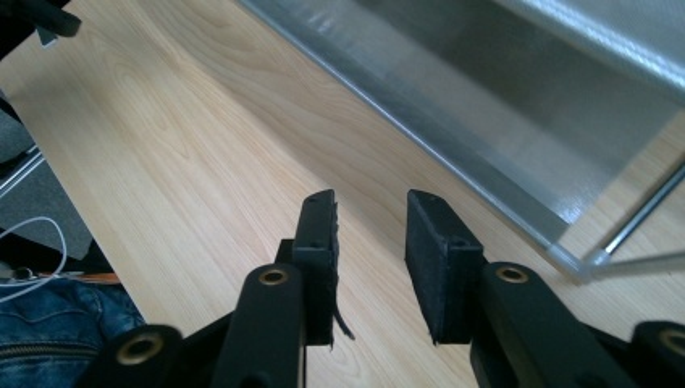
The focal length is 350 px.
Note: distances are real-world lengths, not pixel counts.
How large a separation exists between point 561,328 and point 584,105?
0.31 meters

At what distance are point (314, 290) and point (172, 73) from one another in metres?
0.40

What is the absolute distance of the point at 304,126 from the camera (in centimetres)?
34.4

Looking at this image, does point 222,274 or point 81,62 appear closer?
point 222,274

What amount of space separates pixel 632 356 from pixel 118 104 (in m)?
0.47

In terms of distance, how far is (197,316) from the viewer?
30.9cm

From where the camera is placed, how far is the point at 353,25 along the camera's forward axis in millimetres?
367

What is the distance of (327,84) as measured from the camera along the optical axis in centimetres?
35.3

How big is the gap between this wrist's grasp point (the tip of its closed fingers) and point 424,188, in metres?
0.20

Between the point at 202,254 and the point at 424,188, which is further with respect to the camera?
the point at 202,254

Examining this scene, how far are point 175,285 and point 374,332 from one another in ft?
0.61

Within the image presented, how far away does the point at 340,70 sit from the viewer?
0.35 metres

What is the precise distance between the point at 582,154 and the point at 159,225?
38.6 cm

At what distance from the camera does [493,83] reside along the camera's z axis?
317 millimetres

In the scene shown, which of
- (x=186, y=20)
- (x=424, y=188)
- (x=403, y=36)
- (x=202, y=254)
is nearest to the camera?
(x=424, y=188)

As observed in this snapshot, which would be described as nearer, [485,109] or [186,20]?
[485,109]

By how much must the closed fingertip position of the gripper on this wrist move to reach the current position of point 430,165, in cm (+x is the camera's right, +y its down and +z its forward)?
(6.9, -3.1, 19.6)

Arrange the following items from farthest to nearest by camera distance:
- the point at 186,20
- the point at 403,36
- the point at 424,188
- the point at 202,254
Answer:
the point at 186,20 > the point at 403,36 > the point at 202,254 > the point at 424,188

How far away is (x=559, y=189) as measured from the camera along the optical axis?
281 mm

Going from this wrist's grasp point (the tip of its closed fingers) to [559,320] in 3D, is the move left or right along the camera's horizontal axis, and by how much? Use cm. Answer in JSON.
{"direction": "right", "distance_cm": 2.8}

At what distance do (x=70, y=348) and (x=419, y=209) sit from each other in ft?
1.21

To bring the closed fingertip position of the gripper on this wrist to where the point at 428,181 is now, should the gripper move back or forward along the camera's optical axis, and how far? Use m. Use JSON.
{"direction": "forward", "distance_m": 0.193}

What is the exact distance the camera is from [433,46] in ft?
1.12

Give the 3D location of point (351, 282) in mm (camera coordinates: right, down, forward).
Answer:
(8, 74, 293)

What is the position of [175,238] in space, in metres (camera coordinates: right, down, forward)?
(-0.160, 0.043, 0.335)

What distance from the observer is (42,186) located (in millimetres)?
1237

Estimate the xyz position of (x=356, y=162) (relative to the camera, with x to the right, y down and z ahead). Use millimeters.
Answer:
(13, -29, 323)
